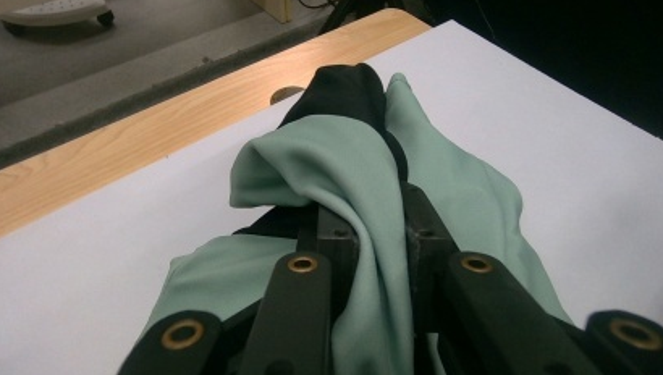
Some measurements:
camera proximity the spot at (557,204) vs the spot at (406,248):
The spot at (406,248).
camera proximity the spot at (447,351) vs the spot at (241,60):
The spot at (447,351).
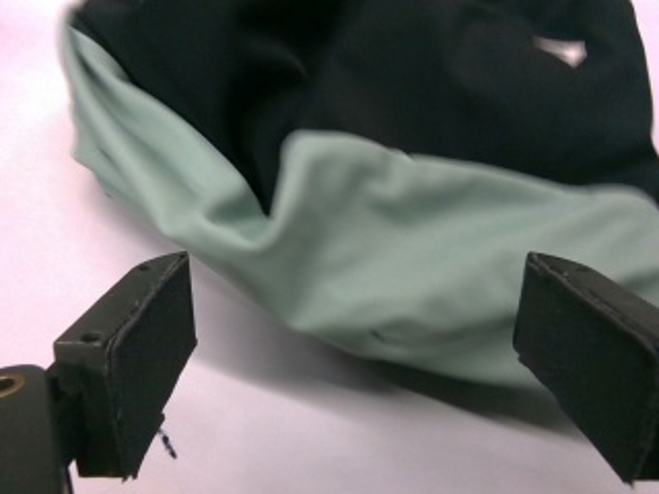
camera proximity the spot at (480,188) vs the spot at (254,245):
The spot at (254,245).
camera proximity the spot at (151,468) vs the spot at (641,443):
The spot at (641,443).
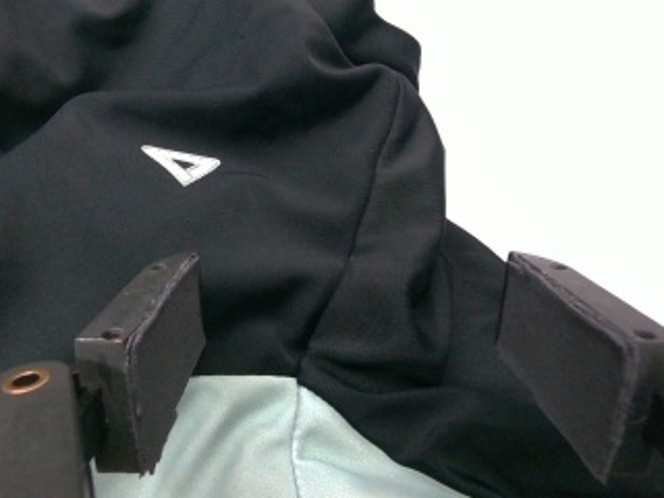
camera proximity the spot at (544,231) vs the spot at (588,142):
The spot at (544,231).
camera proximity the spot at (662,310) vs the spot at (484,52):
The spot at (662,310).
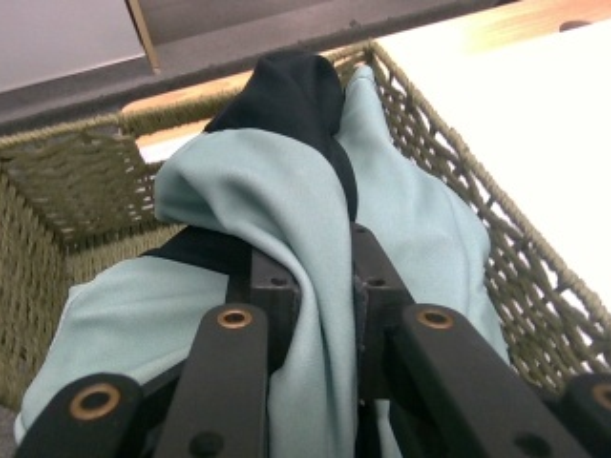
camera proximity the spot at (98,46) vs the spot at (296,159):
The spot at (296,159).
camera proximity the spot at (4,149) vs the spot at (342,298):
The spot at (342,298).
